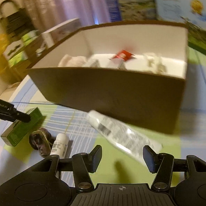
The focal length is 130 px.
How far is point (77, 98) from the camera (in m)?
0.240
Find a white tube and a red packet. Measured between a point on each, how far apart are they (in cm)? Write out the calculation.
White tube: at (122, 135), depth ≈ 21.5 cm
Red packet: at (123, 55), depth ≈ 35.1 cm
Gap across the image ≈ 21.1 cm
Depth gap = 35.1 - 21.5 = 13.6 cm
Total distance = √(gap across the image² + depth gap²) = √(21.1² + 13.6²) = 25.1 cm
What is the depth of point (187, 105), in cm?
23.9
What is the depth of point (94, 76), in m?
0.165
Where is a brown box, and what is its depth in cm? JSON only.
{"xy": [115, 96], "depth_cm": 18.4}
